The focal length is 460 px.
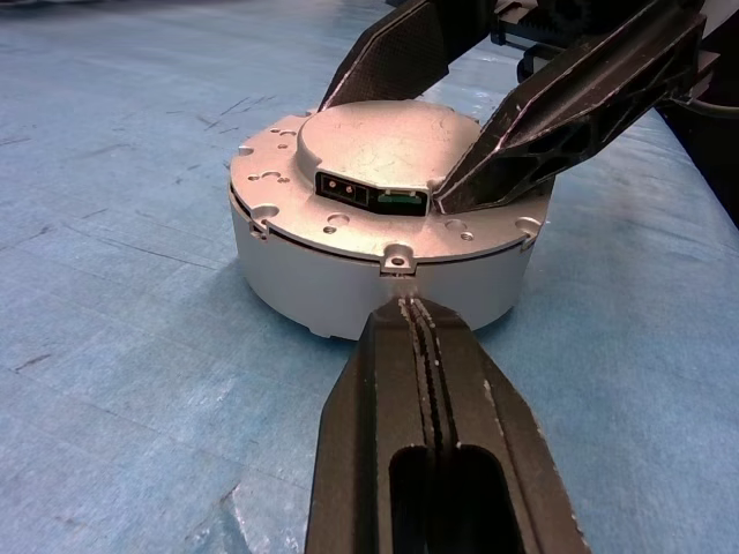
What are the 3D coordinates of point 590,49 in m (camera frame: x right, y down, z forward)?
(0.050, -0.053, 0.101)

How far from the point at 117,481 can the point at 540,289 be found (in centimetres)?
12.6

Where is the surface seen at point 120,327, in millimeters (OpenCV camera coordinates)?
(-64, 12, 116)

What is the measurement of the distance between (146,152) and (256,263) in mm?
122

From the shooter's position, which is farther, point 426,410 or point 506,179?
point 506,179

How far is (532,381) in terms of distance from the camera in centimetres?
11.6

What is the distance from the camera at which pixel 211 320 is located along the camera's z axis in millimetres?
122

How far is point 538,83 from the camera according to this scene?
0.10 meters

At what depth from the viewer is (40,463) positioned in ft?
0.28

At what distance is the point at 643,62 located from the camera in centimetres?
9.9

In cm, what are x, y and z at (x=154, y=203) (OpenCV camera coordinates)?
(-8.0, -2.9, 16.8)

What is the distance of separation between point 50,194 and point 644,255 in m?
0.23

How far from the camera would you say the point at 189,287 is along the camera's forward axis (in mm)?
132

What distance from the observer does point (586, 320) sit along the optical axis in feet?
0.45

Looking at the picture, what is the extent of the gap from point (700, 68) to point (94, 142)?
229 millimetres

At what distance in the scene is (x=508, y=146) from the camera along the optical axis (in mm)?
102

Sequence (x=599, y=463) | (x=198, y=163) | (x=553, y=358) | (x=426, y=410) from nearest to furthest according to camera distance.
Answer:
(x=426, y=410) < (x=599, y=463) < (x=553, y=358) < (x=198, y=163)

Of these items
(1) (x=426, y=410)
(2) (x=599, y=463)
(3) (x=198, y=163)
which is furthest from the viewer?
(3) (x=198, y=163)

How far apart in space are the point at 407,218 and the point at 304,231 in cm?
2.6

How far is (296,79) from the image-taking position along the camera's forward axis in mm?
327

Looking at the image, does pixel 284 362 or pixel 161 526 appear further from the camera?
pixel 284 362

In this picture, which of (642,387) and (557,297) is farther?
(557,297)

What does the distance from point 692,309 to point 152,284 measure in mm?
170
